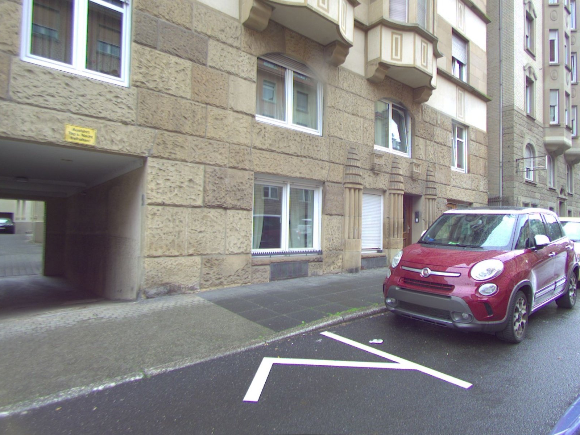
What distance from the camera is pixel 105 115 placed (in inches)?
223

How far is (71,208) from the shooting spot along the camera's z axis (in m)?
12.2

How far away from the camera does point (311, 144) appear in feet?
27.1

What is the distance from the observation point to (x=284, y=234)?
26.5 ft

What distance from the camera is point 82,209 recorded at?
10.7 m

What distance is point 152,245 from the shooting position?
610 cm

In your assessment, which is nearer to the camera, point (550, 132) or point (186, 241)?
point (186, 241)

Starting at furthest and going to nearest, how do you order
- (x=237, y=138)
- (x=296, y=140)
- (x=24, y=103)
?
(x=296, y=140), (x=237, y=138), (x=24, y=103)

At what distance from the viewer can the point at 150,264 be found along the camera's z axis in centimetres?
607

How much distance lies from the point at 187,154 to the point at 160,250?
5.52 feet

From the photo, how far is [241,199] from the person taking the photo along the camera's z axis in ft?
23.5

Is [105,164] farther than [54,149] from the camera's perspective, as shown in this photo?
Yes

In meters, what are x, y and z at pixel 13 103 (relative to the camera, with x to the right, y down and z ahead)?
(-3.71, -1.48, 4.98)

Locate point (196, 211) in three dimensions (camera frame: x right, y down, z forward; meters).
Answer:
(-1.69, -0.11, 6.57)

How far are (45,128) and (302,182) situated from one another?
4914 mm

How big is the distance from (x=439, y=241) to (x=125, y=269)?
5.60 meters

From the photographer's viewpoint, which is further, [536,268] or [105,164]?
[105,164]

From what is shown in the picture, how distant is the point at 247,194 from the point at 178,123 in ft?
5.93

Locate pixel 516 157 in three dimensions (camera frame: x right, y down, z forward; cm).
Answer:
(1047, -266, 1620)

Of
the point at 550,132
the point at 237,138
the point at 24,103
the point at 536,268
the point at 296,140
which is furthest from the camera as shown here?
the point at 550,132

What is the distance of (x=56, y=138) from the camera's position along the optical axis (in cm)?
526

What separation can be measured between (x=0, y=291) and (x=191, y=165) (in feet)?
21.9

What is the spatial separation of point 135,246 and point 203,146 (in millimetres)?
2080
